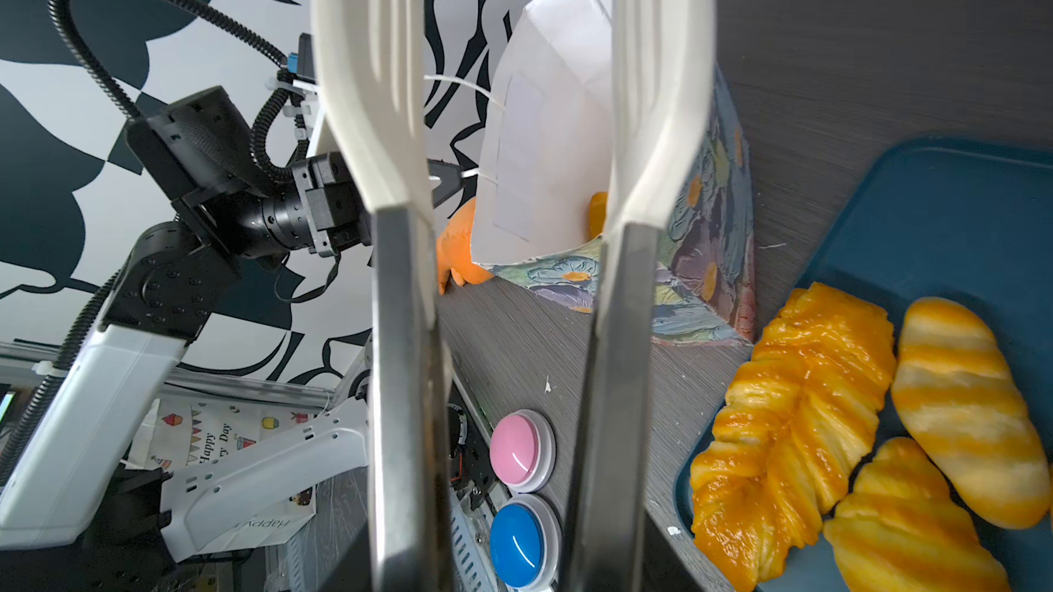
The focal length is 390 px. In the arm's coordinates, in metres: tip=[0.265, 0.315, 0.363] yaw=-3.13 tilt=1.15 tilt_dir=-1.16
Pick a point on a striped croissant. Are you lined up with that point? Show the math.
Striped croissant: at (904, 541)
Going straight down, the gripper lands at: (771, 489)
Error right in the picture ≈ 0.066 m
Error up in the picture ≈ -0.027 m
Picture right, in the arm's axes = (cos(yaw), sin(yaw)) = (cos(-3.13), sin(-3.13)) = (-1.000, -0.012)
Picture up, in the arm's axes = (-sin(yaw), cos(yaw)) = (0.012, -1.000)
Move = error right × picture right + error up × picture up = 0.066 × (-1.000, -0.012) + (-0.027) × (0.012, -1.000) = (-0.066, 0.026) m
Target = tip + move = (0.265, 0.315) + (-0.066, 0.026) = (0.199, 0.341) m
Length of the move = √((-0.066)² + 0.026²) = 0.071 m
Lined up (within 0.02 m)? 0.071 ≥ 0.02, so no
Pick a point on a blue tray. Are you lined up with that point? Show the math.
Blue tray: at (966, 222)
Going straight down, the gripper lands at: (771, 489)
Error right in the picture ≈ 0.176 m
Error up in the picture ≈ 0.163 m
Picture right, in the arm's axes = (cos(yaw), sin(yaw)) = (cos(-3.13), sin(-3.13)) = (-1.000, -0.012)
Picture up, in the arm's axes = (-sin(yaw), cos(yaw)) = (0.012, -1.000)
Move = error right × picture right + error up × picture up = 0.176 × (-1.000, -0.012) + 0.163 × (0.012, -1.000) = (-0.174, -0.165) m
Target = tip + move = (0.265, 0.315) + (-0.174, -0.165) = (0.091, 0.150) m
Length of the move = √((-0.174)² + (-0.165)²) = 0.240 m
Lined up (within 0.02 m)? 0.240 ≥ 0.02, so no
